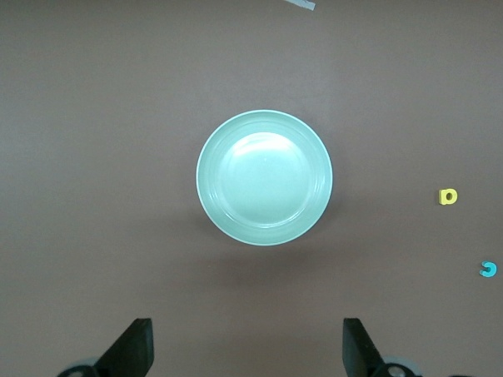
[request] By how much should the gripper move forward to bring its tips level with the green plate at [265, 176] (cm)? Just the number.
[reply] 33.2
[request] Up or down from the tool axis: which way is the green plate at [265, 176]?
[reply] up
